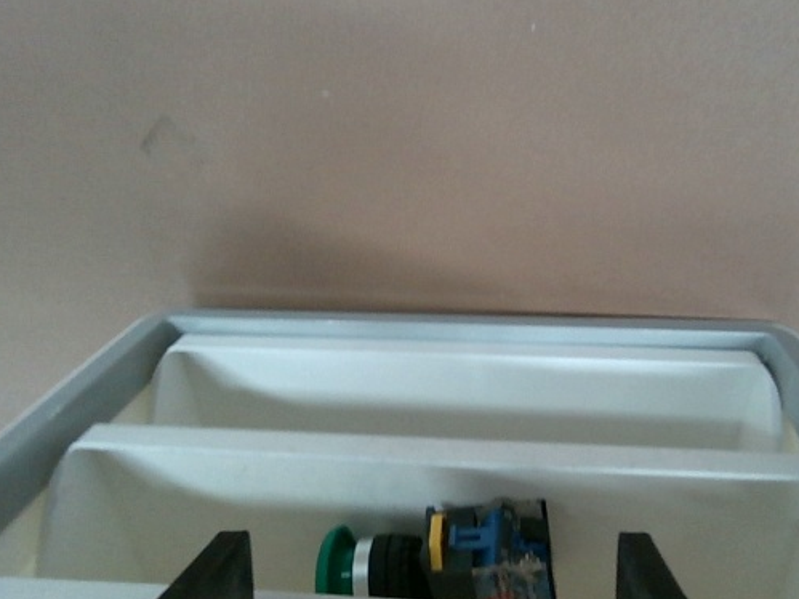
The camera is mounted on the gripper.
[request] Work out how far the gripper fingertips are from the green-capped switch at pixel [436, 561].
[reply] 1.1 inches
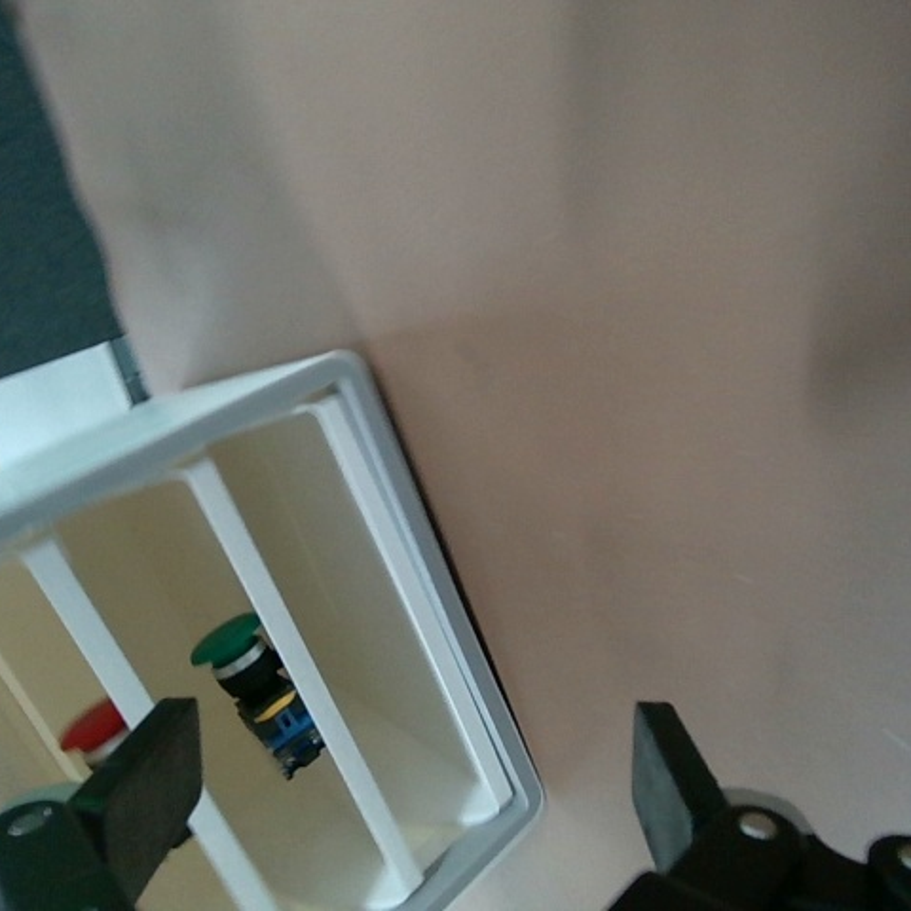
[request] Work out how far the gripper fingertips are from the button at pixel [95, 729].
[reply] 10.3 inches
